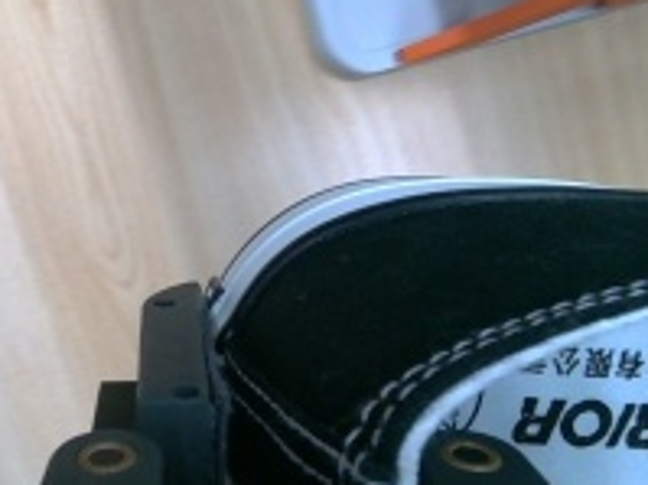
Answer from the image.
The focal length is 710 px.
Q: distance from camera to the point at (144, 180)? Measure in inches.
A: Looks like 11.6 in.
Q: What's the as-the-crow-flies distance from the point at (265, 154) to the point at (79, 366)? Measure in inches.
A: Close to 4.8 in.
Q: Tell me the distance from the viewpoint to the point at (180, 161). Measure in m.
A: 0.300 m from the camera.
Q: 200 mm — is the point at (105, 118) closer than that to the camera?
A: no
